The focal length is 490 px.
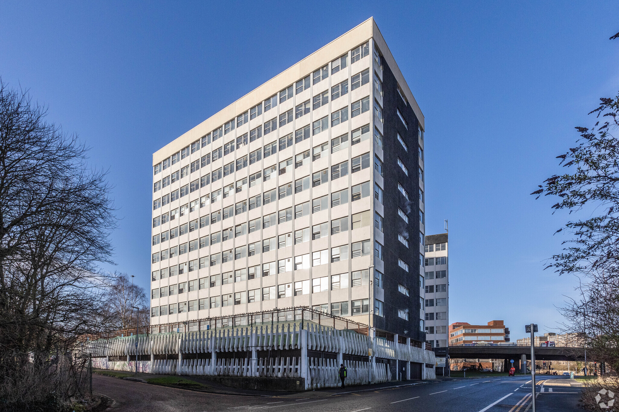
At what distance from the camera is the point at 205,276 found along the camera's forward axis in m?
65.4

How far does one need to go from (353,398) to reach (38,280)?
545 inches

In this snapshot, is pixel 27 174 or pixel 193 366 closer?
pixel 27 174

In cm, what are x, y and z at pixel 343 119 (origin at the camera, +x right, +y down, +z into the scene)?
(342, -884, 4972)

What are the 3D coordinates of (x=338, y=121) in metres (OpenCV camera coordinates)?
(3.01, -8.66, 50.09)

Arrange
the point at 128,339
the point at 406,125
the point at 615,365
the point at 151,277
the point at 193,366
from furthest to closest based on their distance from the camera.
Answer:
the point at 151,277
the point at 406,125
the point at 128,339
the point at 193,366
the point at 615,365

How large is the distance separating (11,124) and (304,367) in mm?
18812

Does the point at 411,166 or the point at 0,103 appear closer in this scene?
the point at 0,103

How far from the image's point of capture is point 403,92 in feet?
198

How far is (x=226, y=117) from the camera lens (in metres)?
65.6

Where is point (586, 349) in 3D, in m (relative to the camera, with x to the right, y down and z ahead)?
(8.84, 4.59, 15.64)

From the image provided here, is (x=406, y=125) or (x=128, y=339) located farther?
(x=406, y=125)

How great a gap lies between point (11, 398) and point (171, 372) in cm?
2326

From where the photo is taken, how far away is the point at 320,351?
1155 inches

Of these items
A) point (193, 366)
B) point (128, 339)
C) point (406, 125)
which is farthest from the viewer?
point (406, 125)

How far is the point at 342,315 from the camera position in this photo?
45.9 meters

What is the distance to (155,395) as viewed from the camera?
21656 mm

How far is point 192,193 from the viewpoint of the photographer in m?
70.2

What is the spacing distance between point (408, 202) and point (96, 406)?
46135 millimetres

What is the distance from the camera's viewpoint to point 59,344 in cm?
1602

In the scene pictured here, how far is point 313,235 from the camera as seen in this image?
5056 centimetres

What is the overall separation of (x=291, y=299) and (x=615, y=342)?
39.8 meters

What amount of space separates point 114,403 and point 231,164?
153ft
